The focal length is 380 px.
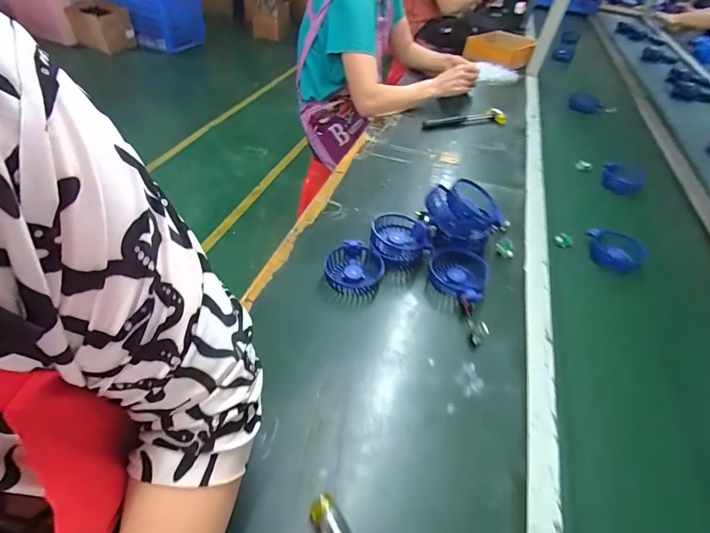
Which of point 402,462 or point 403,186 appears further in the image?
point 403,186

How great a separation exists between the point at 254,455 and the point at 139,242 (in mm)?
302

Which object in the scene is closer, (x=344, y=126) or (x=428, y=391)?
(x=428, y=391)

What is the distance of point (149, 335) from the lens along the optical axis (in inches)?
8.45

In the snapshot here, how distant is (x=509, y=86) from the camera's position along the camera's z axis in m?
1.225

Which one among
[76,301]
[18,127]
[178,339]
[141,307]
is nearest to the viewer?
[18,127]

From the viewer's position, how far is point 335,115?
3.594 feet

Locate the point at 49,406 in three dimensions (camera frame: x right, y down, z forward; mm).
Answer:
(-170, 78, 214)

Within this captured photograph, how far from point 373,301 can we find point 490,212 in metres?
0.233

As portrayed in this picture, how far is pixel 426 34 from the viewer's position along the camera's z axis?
147.4 centimetres

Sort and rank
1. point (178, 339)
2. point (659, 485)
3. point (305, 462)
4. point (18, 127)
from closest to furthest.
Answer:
point (18, 127), point (178, 339), point (305, 462), point (659, 485)

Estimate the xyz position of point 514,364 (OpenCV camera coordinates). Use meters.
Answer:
(0.216, 0.133, 0.518)

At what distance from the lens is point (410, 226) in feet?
2.091

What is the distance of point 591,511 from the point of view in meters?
0.680

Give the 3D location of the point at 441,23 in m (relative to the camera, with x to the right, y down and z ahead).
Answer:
(0.317, -0.893, 1.407)

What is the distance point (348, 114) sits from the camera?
109.4 centimetres

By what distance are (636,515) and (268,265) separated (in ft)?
2.442

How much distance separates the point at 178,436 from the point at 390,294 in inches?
14.99

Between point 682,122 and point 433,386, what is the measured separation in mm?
1531

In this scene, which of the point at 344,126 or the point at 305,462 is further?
the point at 344,126

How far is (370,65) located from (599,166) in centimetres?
59.9

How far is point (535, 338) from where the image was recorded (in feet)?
1.787

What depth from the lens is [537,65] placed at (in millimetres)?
1369
